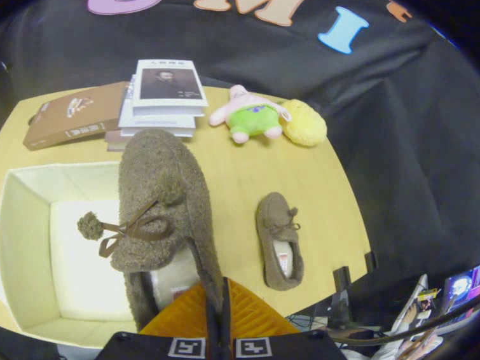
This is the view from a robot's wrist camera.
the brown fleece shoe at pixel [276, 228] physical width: 71 mm
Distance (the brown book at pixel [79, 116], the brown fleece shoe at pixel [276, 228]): 533 mm
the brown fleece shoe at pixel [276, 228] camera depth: 388 mm
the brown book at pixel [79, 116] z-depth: 367 mm
